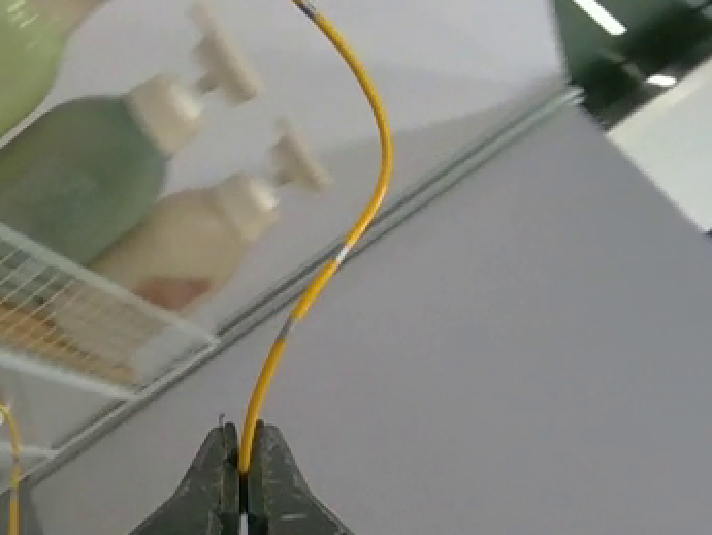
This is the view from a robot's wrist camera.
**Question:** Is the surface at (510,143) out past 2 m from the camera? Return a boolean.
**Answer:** False

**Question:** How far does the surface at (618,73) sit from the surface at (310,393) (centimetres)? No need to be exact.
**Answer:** 75 cm.

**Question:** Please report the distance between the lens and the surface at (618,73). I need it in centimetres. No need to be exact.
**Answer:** 139 cm.

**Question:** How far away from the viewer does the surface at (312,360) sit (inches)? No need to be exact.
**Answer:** 43 in.

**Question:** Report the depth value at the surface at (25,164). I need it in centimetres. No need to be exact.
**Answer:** 45 cm.

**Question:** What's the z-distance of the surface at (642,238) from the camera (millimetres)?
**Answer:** 1015 mm.

